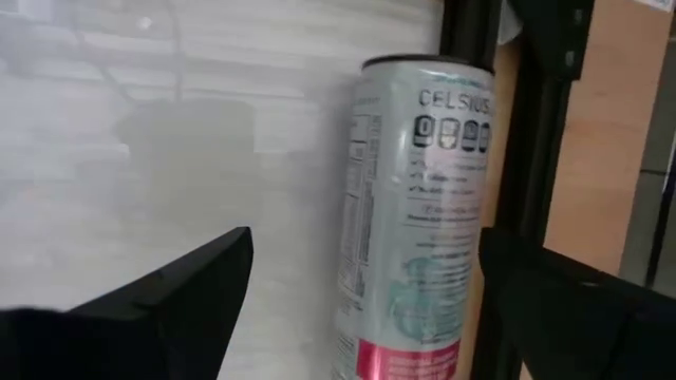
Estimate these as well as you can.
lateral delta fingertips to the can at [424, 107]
right by 20 millimeters
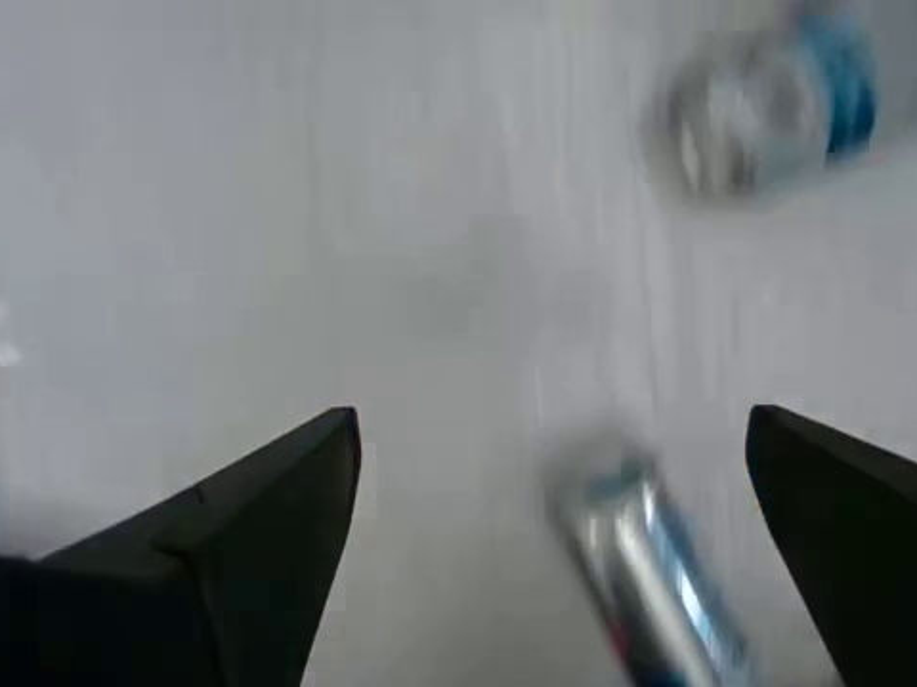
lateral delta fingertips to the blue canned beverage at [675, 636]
right by 60 millimeters
